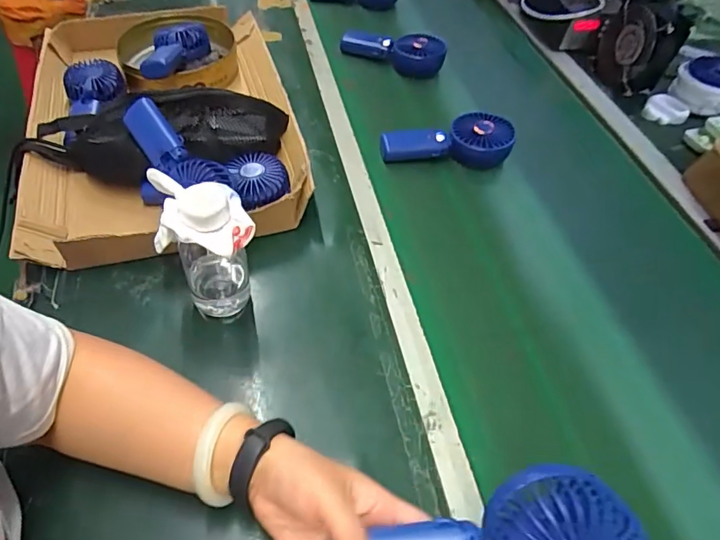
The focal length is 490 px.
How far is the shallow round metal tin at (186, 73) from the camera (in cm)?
76.8
